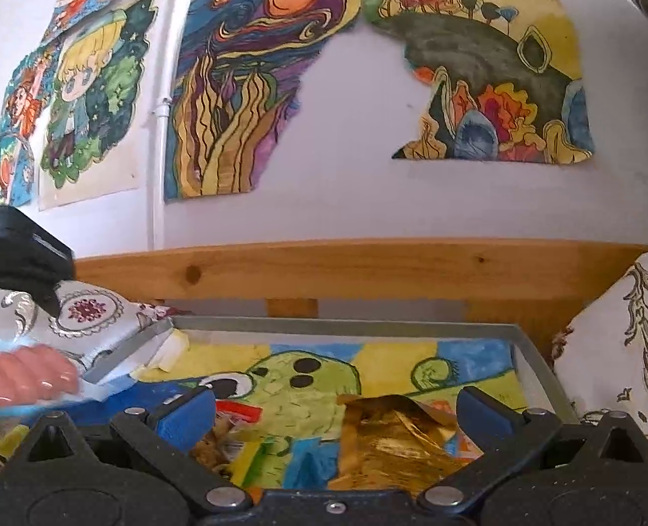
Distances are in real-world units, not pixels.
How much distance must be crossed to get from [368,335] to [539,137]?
0.29 meters

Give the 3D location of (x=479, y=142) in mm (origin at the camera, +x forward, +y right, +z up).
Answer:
(370, 169, 136)

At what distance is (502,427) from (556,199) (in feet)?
1.18

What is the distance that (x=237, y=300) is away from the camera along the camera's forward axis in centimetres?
36.9

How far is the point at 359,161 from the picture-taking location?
1.318 feet

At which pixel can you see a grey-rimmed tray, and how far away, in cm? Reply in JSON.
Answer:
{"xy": [538, 369], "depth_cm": 23.3}

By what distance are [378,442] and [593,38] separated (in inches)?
20.56

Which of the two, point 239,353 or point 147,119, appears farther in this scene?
point 147,119

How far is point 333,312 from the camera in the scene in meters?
0.35

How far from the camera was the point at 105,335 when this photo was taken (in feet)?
0.98

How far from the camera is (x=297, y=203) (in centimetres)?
42.1

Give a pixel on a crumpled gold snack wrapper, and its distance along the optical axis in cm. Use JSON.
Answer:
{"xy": [394, 442], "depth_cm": 13.8}

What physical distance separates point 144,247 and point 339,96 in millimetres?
320

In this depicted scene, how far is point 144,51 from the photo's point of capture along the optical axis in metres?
0.46

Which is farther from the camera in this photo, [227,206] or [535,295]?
[227,206]

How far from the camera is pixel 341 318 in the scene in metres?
0.35

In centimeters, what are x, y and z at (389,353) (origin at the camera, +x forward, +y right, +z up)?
(31.8, 5.8, -7.9)

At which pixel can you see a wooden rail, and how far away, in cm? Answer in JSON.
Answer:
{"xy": [356, 270], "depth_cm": 33.9}

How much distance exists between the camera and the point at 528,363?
0.26 metres

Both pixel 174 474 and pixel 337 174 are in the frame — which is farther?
pixel 337 174
